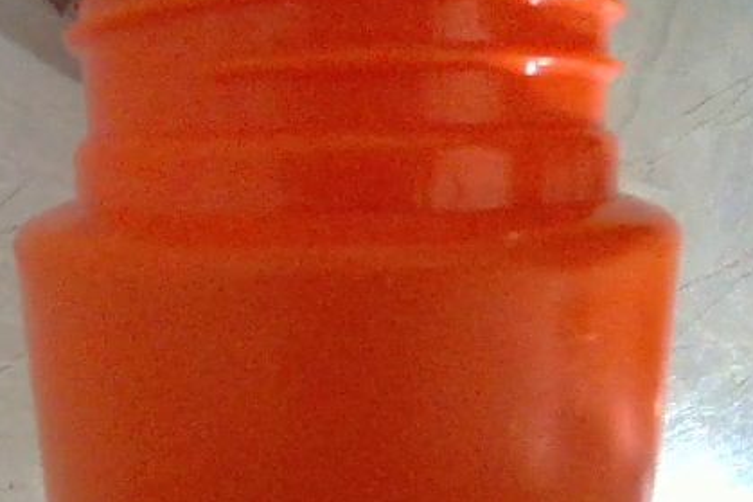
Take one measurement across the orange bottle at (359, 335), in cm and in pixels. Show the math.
Real span ≈ 5.2 cm
Edges: (29, 335), (667, 335)
Span in the image = 667 - 29 = 638 px
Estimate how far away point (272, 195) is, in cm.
5.1
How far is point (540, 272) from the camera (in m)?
0.05
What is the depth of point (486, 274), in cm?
4.8
